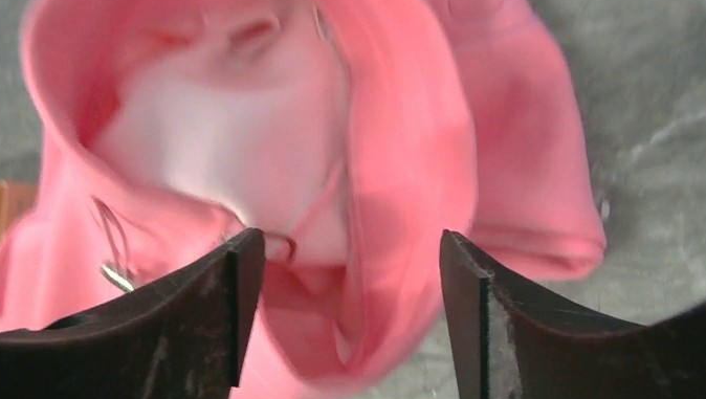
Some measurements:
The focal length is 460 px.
Which of the two, the spot at pixel x=212, y=272 or the spot at pixel x=539, y=47, is further from the camera? The spot at pixel x=539, y=47 is deeper.
Guess how far the spot at pixel x=340, y=185 is from the lens. Use meters. Close to 0.214 meters.
What's the distance to the spot at pixel x=641, y=280 from the camera position, in meters? 0.210 meters, roughly.
